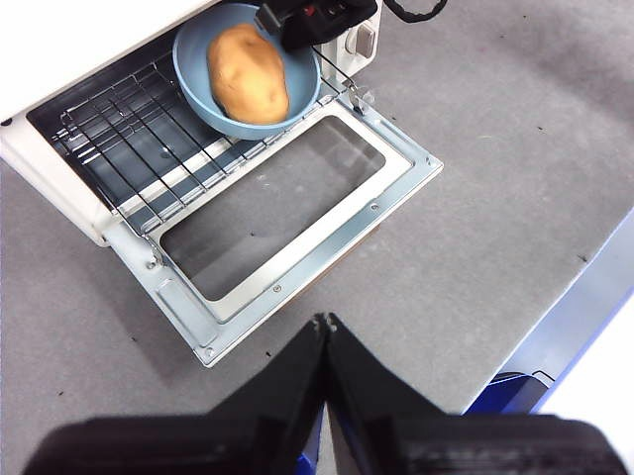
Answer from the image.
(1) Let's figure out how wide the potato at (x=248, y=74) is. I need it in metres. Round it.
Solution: 0.07 metres.
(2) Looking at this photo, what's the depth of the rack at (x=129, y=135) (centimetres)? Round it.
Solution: 49 centimetres.
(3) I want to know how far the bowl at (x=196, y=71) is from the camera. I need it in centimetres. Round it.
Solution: 42 centimetres.
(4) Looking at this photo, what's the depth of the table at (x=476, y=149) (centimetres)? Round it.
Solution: 50 centimetres.
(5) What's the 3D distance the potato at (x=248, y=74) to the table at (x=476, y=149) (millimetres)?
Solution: 266 millimetres.
